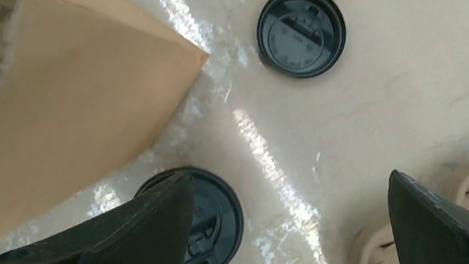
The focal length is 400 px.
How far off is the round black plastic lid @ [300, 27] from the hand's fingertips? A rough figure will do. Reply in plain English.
The distance from the fingertips to the round black plastic lid @ [300, 27] is 12 inches.
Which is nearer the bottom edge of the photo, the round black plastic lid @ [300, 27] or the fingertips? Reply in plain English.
The fingertips are nearer the bottom of the photo than the round black plastic lid @ [300, 27].
